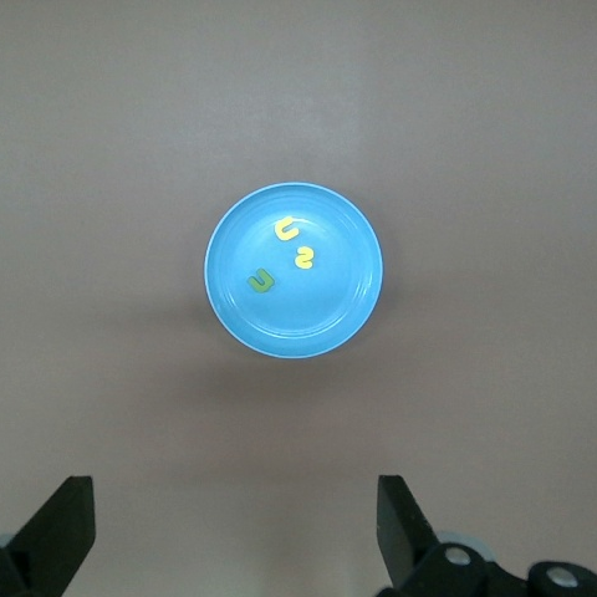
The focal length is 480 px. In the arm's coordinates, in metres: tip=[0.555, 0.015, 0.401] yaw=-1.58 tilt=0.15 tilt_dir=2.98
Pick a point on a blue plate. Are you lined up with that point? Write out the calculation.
Blue plate: at (292, 255)
Spot straight below the gripper: (266, 276)
Offset right in the picture ≈ 0.031 m
Offset up in the picture ≈ 0.023 m
Picture right, in the arm's axes = (cos(yaw), sin(yaw)) = (cos(-1.58), sin(-1.58)) = (-0.009, -1.000)
Picture up, in the arm's axes = (-sin(yaw), cos(yaw)) = (1.000, -0.009)
Move = offset right × picture right + offset up × picture up = 0.031 × (-0.009, -1.000) + 0.023 × (1.000, -0.009) = (0.023, -0.031) m
Goal = tip + move = (0.555, 0.015) + (0.023, -0.031) = (0.578, -0.016) m
Distance to move = √(0.023² + (-0.031)²) = 0.039 m
Lined up (within 0.02 m)? 0.039 ≥ 0.02, so no
